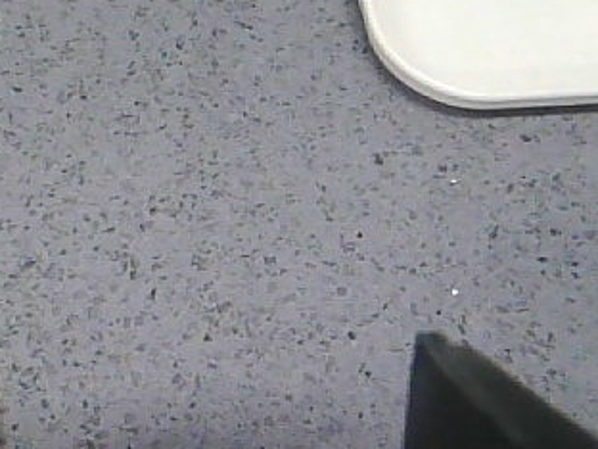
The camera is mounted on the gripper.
Work out how far pixel (41, 417) is from the camera's viewpoint. Answer in m. Roughly is fine. Format: JSON
Answer:
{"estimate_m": 0.24}
camera to pixel (480, 137) distance pls
Answer in m. Roughly is fine. Format: JSON
Answer:
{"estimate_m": 0.30}
Need depth of pixel (244, 196) from the camera. Answer in m. Roughly is fine. Format: JSON
Answer:
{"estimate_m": 0.28}
How far away from the viewer does pixel (160, 233) sit (m)? Roughly is fine. Format: JSON
Answer:
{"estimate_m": 0.27}
